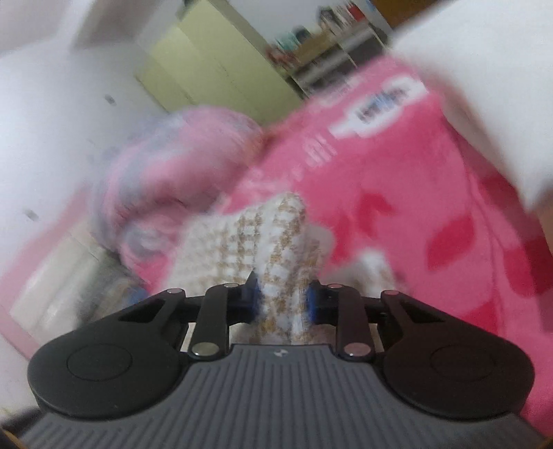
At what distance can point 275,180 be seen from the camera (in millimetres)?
574

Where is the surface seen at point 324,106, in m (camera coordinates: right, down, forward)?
(0.144, -0.367, 0.817)

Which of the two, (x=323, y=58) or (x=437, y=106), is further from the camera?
(x=323, y=58)

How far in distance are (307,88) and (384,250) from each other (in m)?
1.895

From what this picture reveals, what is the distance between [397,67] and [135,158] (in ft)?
3.100

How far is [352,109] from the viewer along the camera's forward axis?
58.0 centimetres

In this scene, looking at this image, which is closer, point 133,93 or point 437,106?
point 437,106

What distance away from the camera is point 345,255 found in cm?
25.8

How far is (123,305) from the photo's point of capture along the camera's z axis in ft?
2.043

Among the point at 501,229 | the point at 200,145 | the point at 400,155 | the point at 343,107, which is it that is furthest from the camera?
the point at 200,145

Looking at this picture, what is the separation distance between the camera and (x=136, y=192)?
2.502ft

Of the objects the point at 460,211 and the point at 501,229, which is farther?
the point at 460,211

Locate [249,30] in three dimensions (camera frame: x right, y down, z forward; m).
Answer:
(-0.269, -1.556, 1.783)

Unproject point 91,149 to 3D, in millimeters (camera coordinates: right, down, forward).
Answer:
(-1389, -478, 1473)

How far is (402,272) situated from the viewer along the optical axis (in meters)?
0.194

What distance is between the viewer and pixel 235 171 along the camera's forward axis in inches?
33.47

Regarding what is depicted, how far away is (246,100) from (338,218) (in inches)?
77.26

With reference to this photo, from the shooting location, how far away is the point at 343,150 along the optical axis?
0.444m

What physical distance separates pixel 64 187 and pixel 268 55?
71.28 inches

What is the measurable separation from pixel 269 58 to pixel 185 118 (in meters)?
1.138

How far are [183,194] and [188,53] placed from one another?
1.719 m

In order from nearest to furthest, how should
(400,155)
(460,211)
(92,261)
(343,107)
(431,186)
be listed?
(460,211) → (431,186) → (400,155) → (343,107) → (92,261)

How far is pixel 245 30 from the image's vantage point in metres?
1.724
